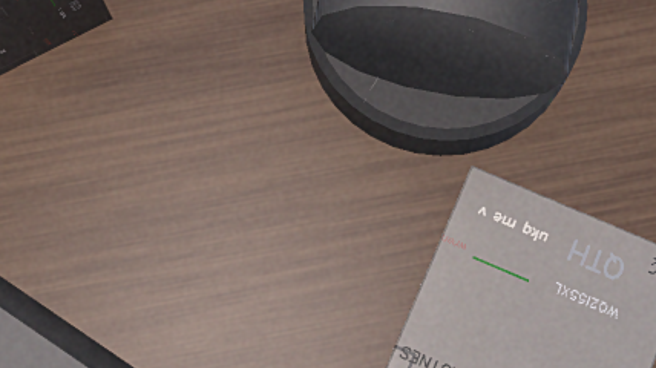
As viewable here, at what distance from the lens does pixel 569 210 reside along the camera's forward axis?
51.2cm

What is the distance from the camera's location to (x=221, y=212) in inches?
21.57

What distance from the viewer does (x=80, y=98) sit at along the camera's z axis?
0.559m

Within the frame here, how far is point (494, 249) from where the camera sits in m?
0.509

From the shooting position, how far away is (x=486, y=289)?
50.6cm

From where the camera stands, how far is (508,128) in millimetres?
524
